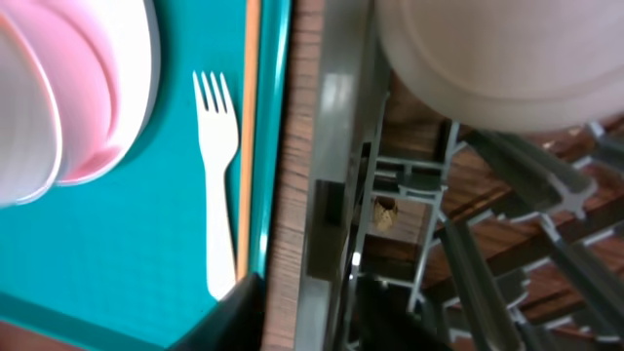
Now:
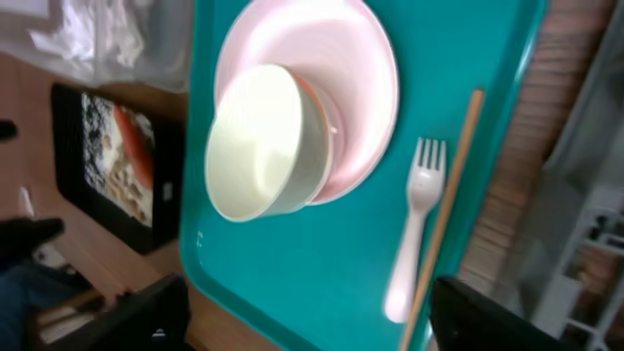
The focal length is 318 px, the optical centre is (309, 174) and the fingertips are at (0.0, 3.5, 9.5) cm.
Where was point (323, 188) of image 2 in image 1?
[86, 161]
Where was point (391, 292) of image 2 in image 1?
[211, 267]
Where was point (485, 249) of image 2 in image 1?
[297, 200]
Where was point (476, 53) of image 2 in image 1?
out of view
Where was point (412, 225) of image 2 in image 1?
[215, 187]
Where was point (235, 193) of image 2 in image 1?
out of view
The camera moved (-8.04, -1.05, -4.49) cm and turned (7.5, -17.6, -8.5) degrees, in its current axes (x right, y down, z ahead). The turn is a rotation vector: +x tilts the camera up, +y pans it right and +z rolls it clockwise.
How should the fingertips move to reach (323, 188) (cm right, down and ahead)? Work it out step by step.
Match in image 1: (86, 161)
Lens distortion: small
With the camera's turn undone = (86, 161) rotated by (-7.5, 17.6, 8.5) degrees = (210, 180)
Shift in x = 210 − 323 = -113 px
Pixels from centre = 210 − 309 = -99 px
Depth = (focal length × move right − pixels from centre × move ahead) / shift = (318 × (-8.04) − (-99) × (-4.49)) / (-113) = (-2556.72 − 444.51) / (-113) = -3001.23 / (-113) = 26.6 cm
Right of the camera = (x − centre x) × depth / focal length = (323 − 309) × 26.6 / 318 = 1.2 cm
Down from the camera = (y − centre y) × depth / focal length = (188 − 174) × 26.6 / 318 = 1.2 cm
From the fingertips = (right, down, depth) − fingertips = (1.2, 1.2, 26.6) − (0.0, 3.5, 9.5) = (1.2, -2.3, 17.1) cm
Between the fingers? no
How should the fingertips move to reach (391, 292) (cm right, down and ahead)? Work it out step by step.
Match in image 1: (211, 267)
Lens distortion: small
With the camera's turn undone = (211, 267) rotated by (-7.5, 17.6, 8.5) degrees = (294, 300)
Shift in x = 294 − 391 = -97 px
Pixels from centre = 294 − 309 = -15 px
Depth = (focal length × move right − pixels from centre × move ahead) / shift = (318 × (-8.04) − (-15) × (-4.49)) / (-97) = (-2556.72 − 67.35) / (-97) = -2624.07 / (-97) = 27.1 cm
Right of the camera = (x − centre x) × depth / focal length = (391 − 309) × 27.1 / 318 = 7.0 cm
Down from the camera = (y − centre y) × depth / focal length = (292 − 174) × 27.1 / 318 = 10.1 cm
From the fingertips = (right, down, depth) − fingertips = (7.0, 10.1, 27.1) − (0.0, 3.5, 9.5) = (7.0, 6.6, 17.6) cm
Between the fingers? no
